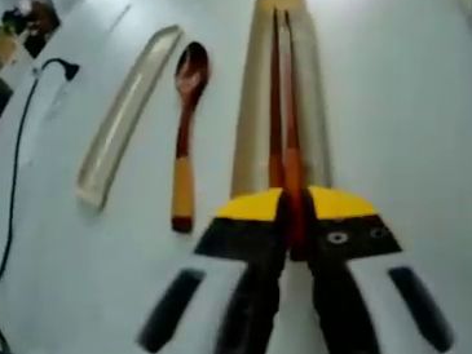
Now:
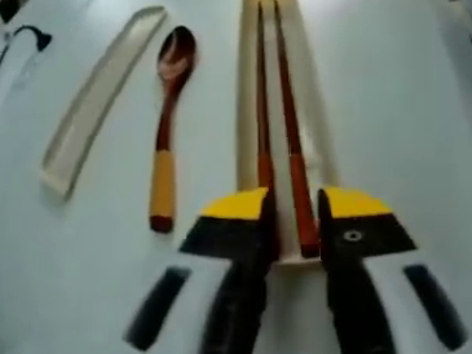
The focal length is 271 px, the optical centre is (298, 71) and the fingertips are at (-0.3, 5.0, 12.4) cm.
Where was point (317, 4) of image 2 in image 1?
[325, 3]
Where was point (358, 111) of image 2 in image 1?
[365, 105]
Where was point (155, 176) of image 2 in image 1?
[176, 181]
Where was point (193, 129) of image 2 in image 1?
[209, 136]
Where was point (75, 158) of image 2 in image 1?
[107, 172]
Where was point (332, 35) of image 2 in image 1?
[341, 32]
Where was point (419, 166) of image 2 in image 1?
[426, 156]
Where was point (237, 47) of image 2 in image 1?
[248, 54]
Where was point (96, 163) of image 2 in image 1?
[126, 174]
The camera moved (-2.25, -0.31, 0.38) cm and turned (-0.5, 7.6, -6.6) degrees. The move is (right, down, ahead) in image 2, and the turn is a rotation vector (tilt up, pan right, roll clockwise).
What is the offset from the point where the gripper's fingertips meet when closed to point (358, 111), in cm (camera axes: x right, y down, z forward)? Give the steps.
In image 1: (365, 105)
Lens distortion: small
Corrected for the turn = (365, 105) rotated by (0.5, -7.6, 6.6) degrees = (324, 107)
Disparity in x = 324 − 358 = -34 px
Pixels from centre = 324 − 298 = 26 px
Depth = (focal length × move right − pixels from centre × move ahead) / disparity = (271 × (-2.25) − 26 × 0.38) / (-34) = (-609.75 − 9.88) / (-34) = -619.63 / (-34) = 18.2 cm
Right of the camera ≈ 4.2 cm
Down from the camera ≈ 2.8 cm
From the fingertips = (right, down, depth) − fingertips = (4.2, 2.8, 18.2) − (-0.3, 5.0, 12.4) = (4.5, -2.2, 5.8) cm
Is that point where the fingertips would close? no
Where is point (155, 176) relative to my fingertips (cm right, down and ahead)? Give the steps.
In image 1: (176, 181)
Lens distortion: large, but it has little effect on this depth
Corrected for the turn = (176, 181) rotated by (0.5, -7.6, 6.6) degrees = (117, 169)
Disparity in x = 117 − 155 = -38 px
Pixels from centre = 117 − 298 = -181 px
Depth = (focal length × move right − pixels from centre × move ahead) / disparity = (271 × (-2.25) − (-181) × 0.38) / (-38) = (-609.75 − (-68.78)) / (-38) = -540.97 / (-38) = 14.2 cm
Right of the camera ≈ -8.8 cm
Down from the camera ≈ 6.5 cm
From the fingertips = (right, down, depth) − fingertips = (-8.8, 6.5, 14.2) − (-0.3, 5.0, 12.4) = (-8.5, 1.5, 1.8) cm
Is that point where the fingertips would close? no
